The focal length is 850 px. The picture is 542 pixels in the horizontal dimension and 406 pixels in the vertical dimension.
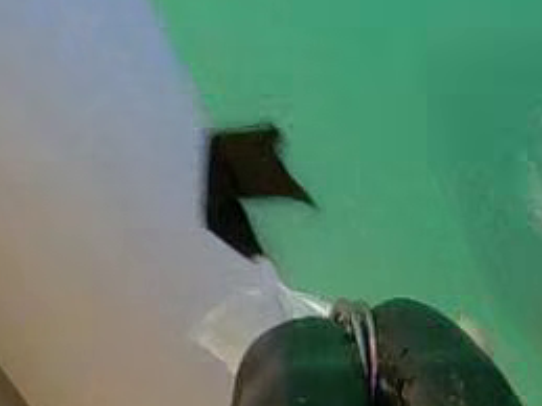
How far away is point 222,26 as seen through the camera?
162 mm

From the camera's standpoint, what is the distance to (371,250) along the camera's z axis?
0.17m

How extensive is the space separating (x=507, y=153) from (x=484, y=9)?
22 millimetres

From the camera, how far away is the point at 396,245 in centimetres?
15.7

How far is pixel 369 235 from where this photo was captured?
16.4 cm

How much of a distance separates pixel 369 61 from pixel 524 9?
0.107 feet

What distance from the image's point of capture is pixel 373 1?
12.6 cm

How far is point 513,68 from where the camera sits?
11.3cm

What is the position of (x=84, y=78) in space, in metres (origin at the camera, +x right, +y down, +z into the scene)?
(-0.050, -0.033, 0.229)

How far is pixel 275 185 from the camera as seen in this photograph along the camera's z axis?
18.1 cm

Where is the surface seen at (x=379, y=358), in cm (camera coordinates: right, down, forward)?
(1.1, 1.5, 8.2)

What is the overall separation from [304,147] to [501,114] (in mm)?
52

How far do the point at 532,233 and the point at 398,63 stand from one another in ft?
0.11

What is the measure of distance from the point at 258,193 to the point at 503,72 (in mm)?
83

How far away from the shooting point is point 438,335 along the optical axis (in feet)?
0.27

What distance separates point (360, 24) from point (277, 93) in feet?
0.11

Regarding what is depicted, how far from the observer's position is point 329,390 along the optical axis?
73 mm

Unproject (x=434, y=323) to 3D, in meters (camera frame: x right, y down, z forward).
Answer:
(0.017, 0.013, 0.087)
